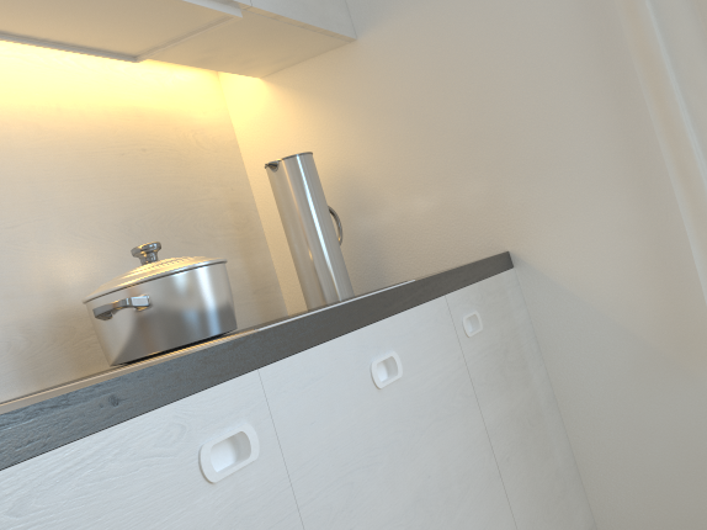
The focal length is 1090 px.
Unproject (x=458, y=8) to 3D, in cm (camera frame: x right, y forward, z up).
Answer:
(25, 256, 61)

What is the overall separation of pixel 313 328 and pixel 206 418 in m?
0.33

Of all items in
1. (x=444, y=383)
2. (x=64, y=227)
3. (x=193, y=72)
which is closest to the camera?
(x=444, y=383)

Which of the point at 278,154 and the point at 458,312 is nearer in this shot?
the point at 458,312

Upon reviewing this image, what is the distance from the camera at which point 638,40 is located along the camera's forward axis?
7.76ft

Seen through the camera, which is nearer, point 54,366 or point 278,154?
point 54,366

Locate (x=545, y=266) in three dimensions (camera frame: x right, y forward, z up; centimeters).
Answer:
(44, 255, 0)

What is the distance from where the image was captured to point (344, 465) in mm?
1406

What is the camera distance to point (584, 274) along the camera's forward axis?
2518 mm

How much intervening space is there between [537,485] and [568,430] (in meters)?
0.38

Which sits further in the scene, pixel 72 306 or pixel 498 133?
pixel 498 133

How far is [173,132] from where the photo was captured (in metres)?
2.49

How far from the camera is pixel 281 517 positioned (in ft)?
3.99

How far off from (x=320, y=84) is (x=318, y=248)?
46cm

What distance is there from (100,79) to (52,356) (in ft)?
2.22

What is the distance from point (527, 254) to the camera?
256cm

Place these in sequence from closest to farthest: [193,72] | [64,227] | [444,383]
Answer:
1. [444,383]
2. [64,227]
3. [193,72]

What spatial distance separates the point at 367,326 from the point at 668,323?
1083mm

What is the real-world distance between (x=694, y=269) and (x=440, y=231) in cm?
57

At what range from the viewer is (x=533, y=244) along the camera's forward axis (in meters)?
2.55

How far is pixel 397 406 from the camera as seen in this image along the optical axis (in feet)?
5.36

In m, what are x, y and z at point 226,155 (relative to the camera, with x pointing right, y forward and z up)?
(-0.32, 2.71, 0.27)

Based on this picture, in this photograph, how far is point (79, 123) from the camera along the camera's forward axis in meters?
2.14
